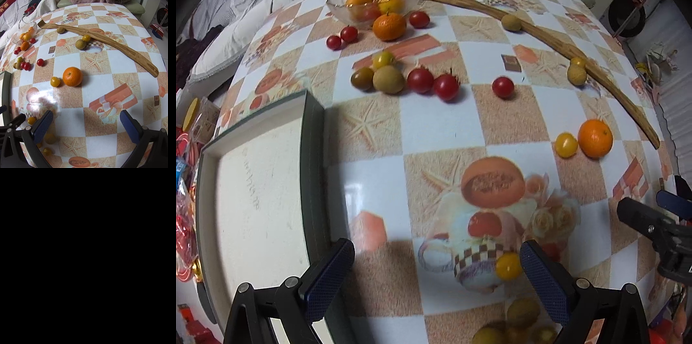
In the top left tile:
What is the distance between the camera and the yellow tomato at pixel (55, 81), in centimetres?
Estimated at 15.6 cm.
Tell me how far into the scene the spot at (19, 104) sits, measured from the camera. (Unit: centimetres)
17.4 cm, roughly.
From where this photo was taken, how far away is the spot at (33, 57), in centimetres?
I'd say 20.4 cm.
